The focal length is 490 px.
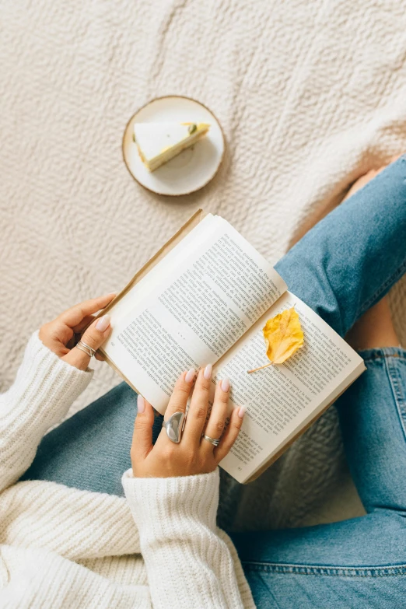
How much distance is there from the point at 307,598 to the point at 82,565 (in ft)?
0.90

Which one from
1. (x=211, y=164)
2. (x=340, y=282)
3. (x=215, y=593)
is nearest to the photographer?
(x=215, y=593)

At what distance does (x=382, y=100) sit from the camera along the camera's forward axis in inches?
33.1

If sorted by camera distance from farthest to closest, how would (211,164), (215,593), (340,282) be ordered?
(211,164) > (340,282) > (215,593)

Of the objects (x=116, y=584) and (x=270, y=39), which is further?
(x=270, y=39)

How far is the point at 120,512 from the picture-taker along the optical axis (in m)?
0.60

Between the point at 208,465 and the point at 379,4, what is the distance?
80 centimetres

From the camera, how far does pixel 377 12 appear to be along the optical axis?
83cm

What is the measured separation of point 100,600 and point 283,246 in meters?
0.58

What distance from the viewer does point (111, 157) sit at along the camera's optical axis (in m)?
0.87

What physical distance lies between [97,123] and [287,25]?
0.37 meters

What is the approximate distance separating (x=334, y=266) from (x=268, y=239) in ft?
0.63

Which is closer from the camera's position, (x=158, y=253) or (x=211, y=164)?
(x=158, y=253)

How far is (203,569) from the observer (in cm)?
55

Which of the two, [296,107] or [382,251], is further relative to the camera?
[296,107]

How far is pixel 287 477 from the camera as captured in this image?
2.74 ft

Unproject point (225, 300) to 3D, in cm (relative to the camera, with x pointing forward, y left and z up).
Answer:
(58, -3, 0)

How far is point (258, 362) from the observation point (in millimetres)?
601

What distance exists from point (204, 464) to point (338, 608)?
24 centimetres

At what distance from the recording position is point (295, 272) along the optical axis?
27.0 inches

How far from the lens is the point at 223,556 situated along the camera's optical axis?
1.91 ft

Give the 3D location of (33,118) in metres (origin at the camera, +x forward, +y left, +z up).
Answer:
(0.88, 0.30, 0.33)

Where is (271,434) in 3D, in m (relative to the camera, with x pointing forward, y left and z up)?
(0.60, -0.08, -0.16)
